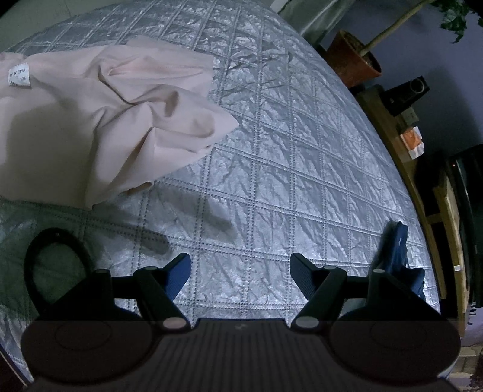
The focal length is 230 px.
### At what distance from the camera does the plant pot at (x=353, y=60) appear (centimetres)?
62.8

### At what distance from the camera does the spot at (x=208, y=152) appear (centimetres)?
20.5

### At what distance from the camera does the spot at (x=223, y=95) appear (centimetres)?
24.5

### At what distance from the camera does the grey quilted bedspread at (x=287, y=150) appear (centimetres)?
26.2

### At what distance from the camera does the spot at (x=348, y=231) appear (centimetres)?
27.8

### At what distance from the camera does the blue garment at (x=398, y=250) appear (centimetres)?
31.3

